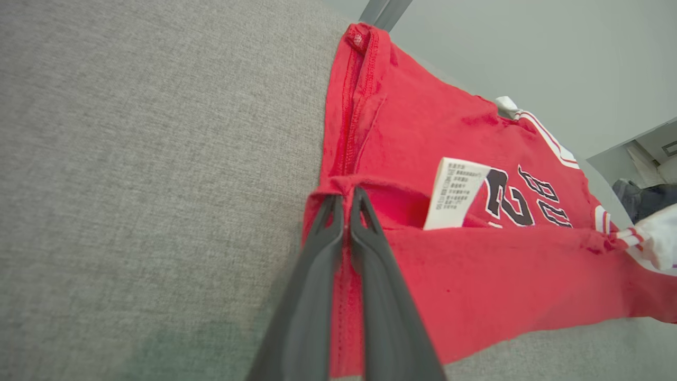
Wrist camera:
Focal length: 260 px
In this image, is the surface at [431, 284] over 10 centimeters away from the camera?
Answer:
Yes.
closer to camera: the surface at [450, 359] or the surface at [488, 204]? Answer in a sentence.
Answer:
The surface at [450, 359] and the surface at [488, 204] differ in depth, and the closer of them is the surface at [450, 359].
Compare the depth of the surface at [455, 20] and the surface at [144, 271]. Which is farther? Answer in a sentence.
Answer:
Depth comparison of the surface at [455, 20] and the surface at [144, 271]: the farther is the surface at [455, 20].
